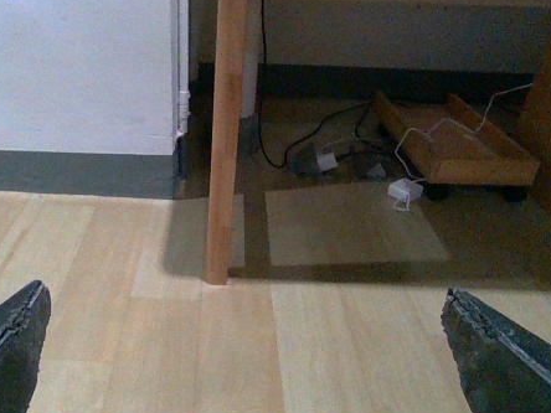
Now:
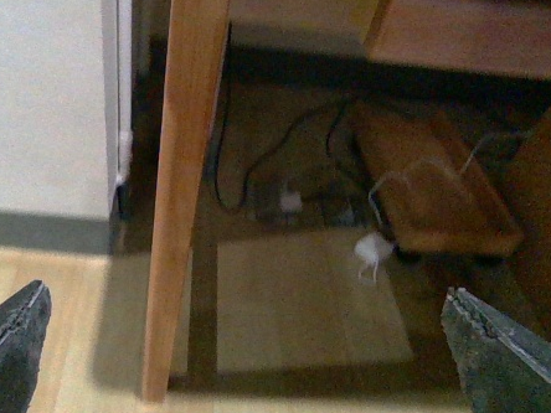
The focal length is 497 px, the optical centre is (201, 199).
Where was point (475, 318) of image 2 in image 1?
on the gripper
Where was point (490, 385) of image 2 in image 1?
on the gripper
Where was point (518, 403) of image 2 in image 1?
on the gripper
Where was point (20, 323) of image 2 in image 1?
on the gripper
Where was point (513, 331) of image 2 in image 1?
on the gripper
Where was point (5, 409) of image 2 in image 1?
on the gripper
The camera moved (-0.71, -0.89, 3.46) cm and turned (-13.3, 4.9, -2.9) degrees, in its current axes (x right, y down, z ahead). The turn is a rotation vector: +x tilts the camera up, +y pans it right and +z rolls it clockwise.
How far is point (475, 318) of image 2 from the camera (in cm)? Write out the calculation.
Match in image 1: it moves with the camera, so can't triangulate
Estimated depth ≈ 9.1 cm
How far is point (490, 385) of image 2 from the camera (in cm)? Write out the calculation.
Match in image 1: it moves with the camera, so can't triangulate
Estimated depth ≈ 8.7 cm
